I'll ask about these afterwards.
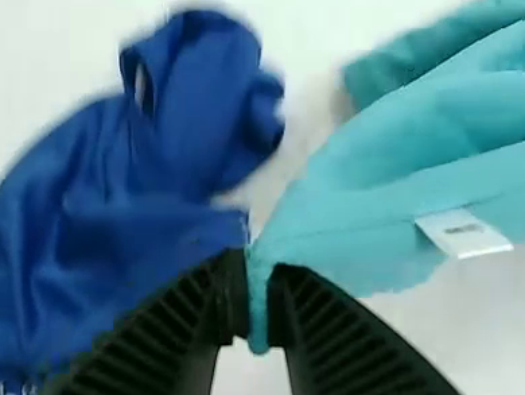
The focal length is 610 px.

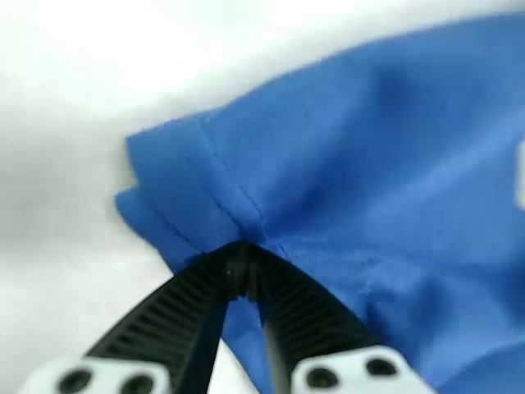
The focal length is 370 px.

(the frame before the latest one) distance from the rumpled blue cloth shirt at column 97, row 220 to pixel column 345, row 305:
9 inches
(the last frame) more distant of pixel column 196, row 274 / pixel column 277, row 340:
pixel column 196, row 274
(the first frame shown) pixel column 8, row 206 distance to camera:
13 inches
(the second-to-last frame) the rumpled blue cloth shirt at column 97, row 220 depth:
13 inches
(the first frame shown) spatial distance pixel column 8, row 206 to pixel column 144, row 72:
4 inches
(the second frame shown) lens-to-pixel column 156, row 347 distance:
3 inches
